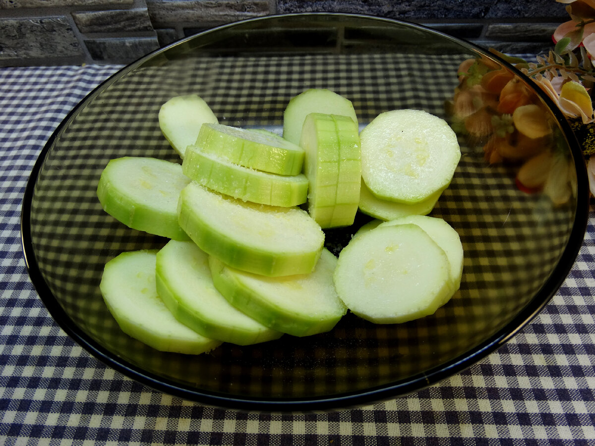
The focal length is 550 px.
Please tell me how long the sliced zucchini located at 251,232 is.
61 millimetres
